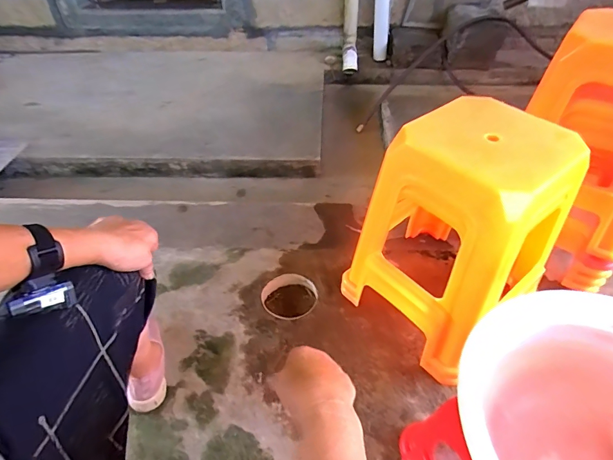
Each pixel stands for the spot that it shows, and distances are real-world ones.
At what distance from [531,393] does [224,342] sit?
27.03 inches

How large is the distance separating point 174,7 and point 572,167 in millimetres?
2134

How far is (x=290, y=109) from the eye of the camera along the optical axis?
6.046 feet

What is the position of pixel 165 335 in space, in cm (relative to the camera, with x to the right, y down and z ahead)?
(-36.1, 26.9, 101.2)

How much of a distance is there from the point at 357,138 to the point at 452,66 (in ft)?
2.411

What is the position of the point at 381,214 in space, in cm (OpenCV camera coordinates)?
(16.4, -3.5, 86.6)

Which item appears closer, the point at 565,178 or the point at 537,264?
the point at 565,178

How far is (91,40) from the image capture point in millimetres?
2194

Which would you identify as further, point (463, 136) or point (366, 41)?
point (366, 41)

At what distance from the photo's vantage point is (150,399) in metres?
0.871

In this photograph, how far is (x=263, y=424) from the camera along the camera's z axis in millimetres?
870

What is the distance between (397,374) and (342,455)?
2.140 ft

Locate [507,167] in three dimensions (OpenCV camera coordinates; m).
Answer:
(0.351, -0.109, 0.693)

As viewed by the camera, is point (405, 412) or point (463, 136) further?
point (405, 412)

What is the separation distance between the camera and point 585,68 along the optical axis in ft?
2.789

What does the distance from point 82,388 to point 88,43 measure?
2.291 m

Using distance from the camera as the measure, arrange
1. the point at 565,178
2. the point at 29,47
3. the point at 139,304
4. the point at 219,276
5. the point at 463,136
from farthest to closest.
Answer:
the point at 29,47, the point at 219,276, the point at 463,136, the point at 565,178, the point at 139,304

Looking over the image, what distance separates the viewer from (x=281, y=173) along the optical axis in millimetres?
1627

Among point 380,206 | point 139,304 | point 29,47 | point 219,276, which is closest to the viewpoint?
point 139,304

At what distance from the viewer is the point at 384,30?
2198 millimetres

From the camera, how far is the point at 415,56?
2.080 metres

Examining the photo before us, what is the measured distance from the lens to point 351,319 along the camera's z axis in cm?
105.2

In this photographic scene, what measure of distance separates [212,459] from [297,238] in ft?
2.125
